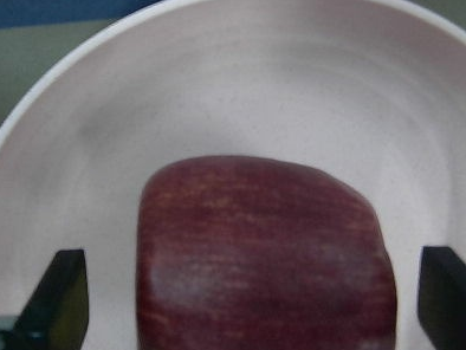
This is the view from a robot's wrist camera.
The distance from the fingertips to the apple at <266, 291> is 0.037 m.
